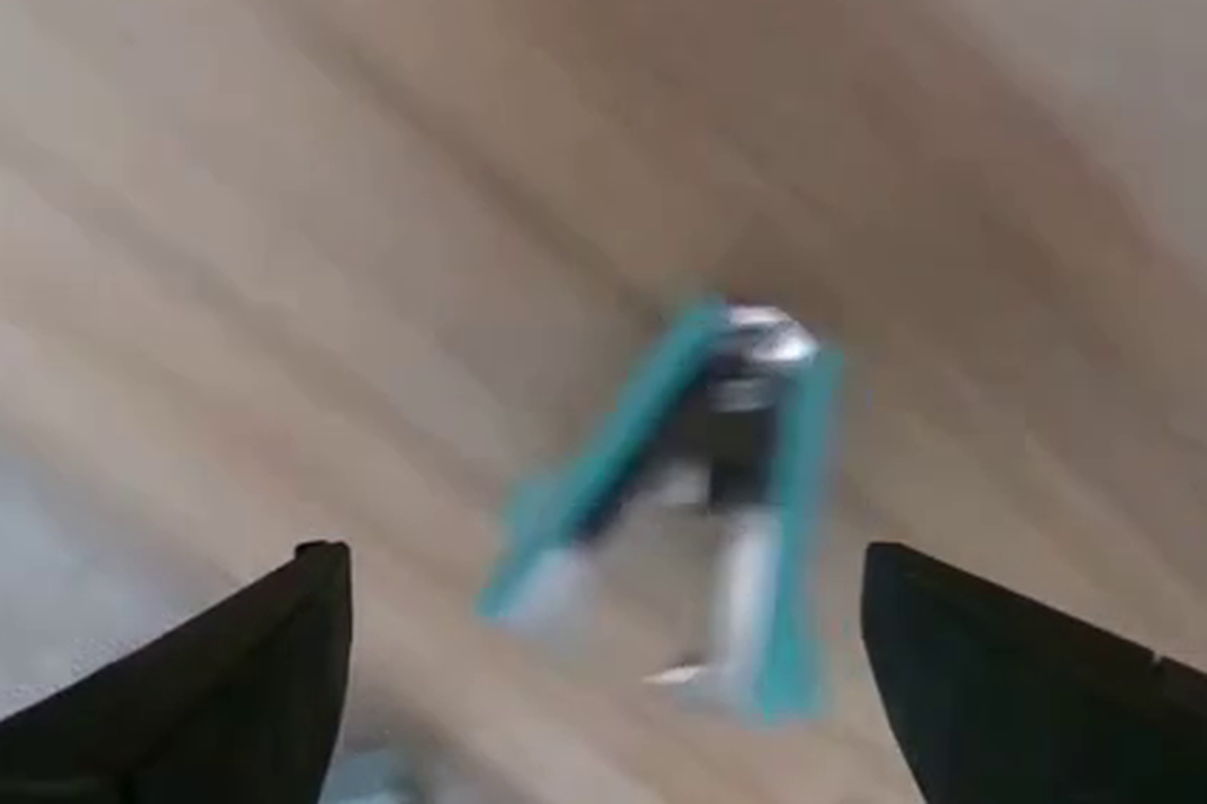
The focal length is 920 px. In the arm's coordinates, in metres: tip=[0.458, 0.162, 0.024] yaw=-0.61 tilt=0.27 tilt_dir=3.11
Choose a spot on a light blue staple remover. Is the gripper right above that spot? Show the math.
Light blue staple remover: at (717, 421)
Going straight down, the gripper lands at: (636, 519)
Error right in the image: about 0.010 m
Error up in the image: about 0.014 m
Image right, in the arm's axes = (cos(yaw), sin(yaw)) = (cos(-0.61), sin(-0.61)) = (0.820, -0.573)
Image up, in the arm's axes = (-sin(yaw), cos(yaw)) = (0.573, 0.820)
Move = error right * image right + error up * image up = 0.010 * (0.820, -0.573) + 0.014 * (0.573, 0.820) = (0.016, 0.006) m
Target = tip + move = (0.458, 0.162) + (0.016, 0.006) = (0.474, 0.168) m
Distance to move = sqrt(0.016^2 + 0.006^2) = 0.017 m
Lined up (within 0.02 m)? 0.017 < 0.02, so yes
